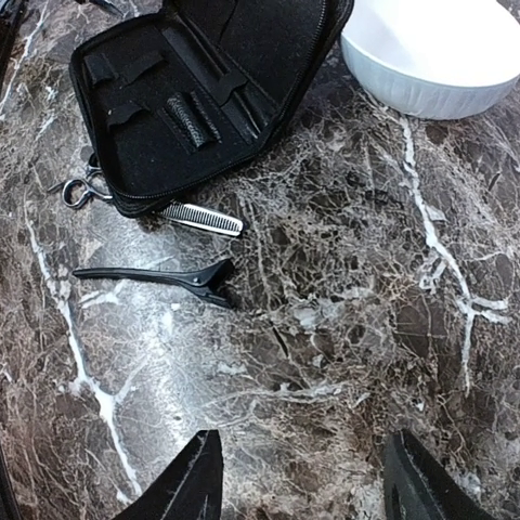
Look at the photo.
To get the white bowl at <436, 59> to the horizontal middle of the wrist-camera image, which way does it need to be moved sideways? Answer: left
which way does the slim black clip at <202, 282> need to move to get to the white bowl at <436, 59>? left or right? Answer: right
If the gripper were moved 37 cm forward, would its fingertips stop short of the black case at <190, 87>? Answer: no
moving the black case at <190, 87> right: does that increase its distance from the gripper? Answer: no
